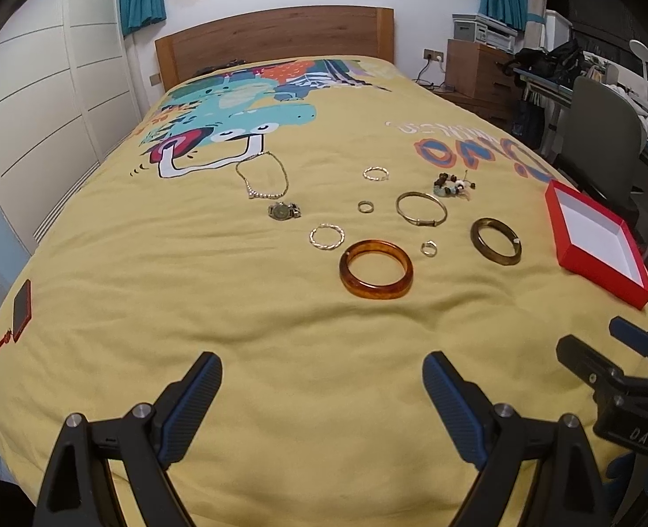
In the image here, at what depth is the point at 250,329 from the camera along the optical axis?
23.3 centimetres

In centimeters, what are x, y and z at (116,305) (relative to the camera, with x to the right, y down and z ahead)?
(-25.0, 4.7, 25.3)

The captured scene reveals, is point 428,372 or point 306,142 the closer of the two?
point 428,372

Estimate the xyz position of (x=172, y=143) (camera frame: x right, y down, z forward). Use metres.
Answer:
(-0.399, -0.323, 0.589)

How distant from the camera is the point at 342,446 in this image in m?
0.16

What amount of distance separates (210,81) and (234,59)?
358 millimetres

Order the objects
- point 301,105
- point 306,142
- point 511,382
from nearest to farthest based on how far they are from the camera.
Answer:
point 511,382, point 306,142, point 301,105

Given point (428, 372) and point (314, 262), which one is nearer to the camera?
point (428, 372)

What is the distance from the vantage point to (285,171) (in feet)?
1.34

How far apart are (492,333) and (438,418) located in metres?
0.10

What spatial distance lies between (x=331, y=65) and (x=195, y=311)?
1.41m

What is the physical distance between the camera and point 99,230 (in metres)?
0.37

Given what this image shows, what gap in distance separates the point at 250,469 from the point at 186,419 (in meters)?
0.13

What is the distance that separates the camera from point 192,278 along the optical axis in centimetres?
27.5

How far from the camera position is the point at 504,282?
24.7cm

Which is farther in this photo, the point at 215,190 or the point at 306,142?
the point at 306,142

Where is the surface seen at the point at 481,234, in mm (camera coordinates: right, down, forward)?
(197, -38, 297)

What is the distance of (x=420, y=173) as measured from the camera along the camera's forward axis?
389mm

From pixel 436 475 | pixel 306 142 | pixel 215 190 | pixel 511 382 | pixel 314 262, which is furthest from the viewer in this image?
pixel 306 142

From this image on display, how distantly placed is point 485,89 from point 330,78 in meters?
1.09

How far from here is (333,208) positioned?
0.34 meters

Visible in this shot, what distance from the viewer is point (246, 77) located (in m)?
1.11

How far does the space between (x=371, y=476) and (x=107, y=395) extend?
0.25 m
